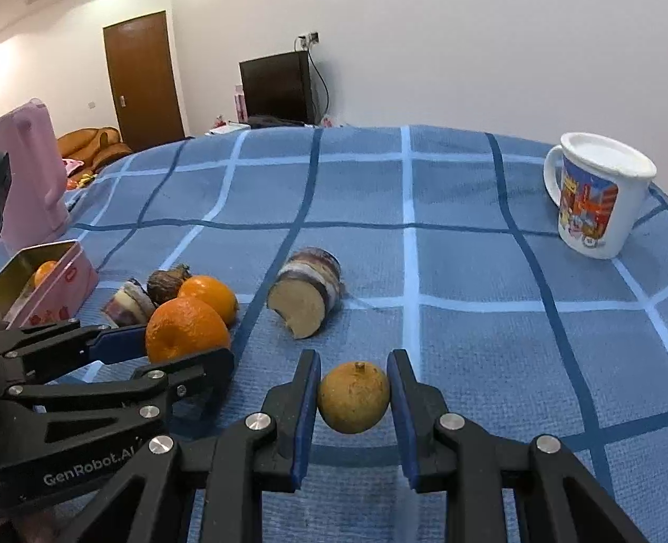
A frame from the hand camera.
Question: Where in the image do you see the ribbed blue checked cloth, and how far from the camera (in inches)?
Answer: (479,250), 9.9 inches

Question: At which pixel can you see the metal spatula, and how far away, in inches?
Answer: Not in the image.

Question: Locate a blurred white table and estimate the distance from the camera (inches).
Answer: Blurred white table not found.

